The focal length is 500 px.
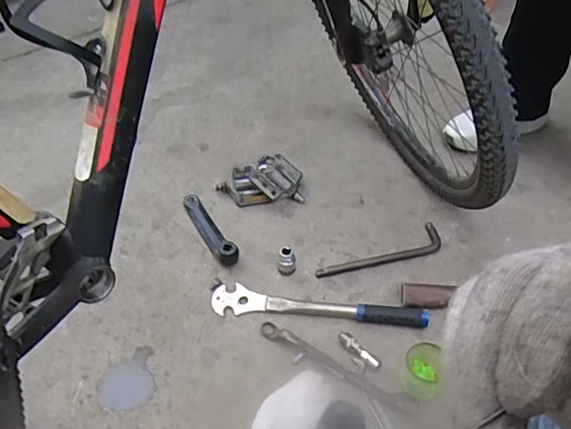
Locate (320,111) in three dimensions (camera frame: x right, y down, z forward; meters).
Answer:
(0.089, -0.258, 1.270)

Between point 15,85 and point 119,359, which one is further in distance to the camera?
point 15,85

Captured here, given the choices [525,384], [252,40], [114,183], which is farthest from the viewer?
[252,40]

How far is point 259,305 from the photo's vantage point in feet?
2.763

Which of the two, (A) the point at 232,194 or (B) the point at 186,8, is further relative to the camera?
(B) the point at 186,8

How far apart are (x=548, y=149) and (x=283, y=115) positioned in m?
0.603

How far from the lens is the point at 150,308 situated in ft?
2.773

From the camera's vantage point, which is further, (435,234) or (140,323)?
(435,234)

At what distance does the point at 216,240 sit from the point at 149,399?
30.6 centimetres

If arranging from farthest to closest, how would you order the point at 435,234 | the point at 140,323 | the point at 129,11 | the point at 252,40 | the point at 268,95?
the point at 252,40 > the point at 268,95 > the point at 435,234 > the point at 140,323 > the point at 129,11

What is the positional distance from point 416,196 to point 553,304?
90.1 centimetres

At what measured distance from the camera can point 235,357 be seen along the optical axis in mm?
782

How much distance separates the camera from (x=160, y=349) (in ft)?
2.596

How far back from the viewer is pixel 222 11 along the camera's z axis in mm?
1636

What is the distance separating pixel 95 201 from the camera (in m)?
0.500

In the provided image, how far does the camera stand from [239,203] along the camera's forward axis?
1.016m

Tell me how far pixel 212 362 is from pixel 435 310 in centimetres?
36.4

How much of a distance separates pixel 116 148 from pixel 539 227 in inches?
31.71

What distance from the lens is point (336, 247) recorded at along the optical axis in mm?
940

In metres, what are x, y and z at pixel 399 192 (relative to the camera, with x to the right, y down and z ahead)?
(0.235, -0.046, 1.044)

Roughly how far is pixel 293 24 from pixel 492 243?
98.3cm

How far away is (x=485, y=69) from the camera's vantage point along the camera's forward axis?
562mm

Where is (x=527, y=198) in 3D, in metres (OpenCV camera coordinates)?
(0.490, -0.032, 1.019)
